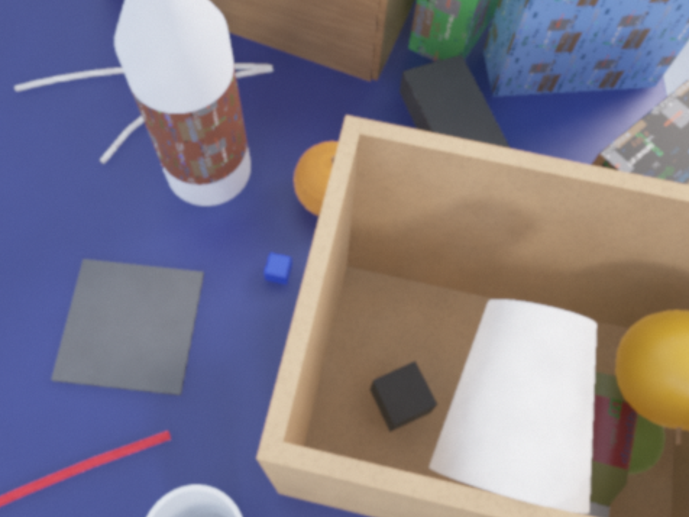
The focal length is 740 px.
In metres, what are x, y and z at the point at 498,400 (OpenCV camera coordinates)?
(0.077, 0.071, 0.375)

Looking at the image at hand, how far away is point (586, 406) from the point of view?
0.381m

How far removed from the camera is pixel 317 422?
58.2cm

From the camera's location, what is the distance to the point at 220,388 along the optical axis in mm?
592

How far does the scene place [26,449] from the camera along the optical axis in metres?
0.570

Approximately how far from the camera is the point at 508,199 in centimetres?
46.2

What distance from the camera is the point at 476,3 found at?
621mm

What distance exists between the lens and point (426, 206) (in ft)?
1.627

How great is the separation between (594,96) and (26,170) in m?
0.534

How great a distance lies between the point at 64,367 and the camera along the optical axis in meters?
0.590

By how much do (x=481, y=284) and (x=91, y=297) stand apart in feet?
1.054

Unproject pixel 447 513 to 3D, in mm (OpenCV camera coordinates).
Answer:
(54, 133, 394)

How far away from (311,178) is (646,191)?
0.885ft

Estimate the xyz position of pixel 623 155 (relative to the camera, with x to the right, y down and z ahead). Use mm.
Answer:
(191, -71, 507)

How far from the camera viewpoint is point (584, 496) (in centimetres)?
37.2

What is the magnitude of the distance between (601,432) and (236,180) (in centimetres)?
34.9
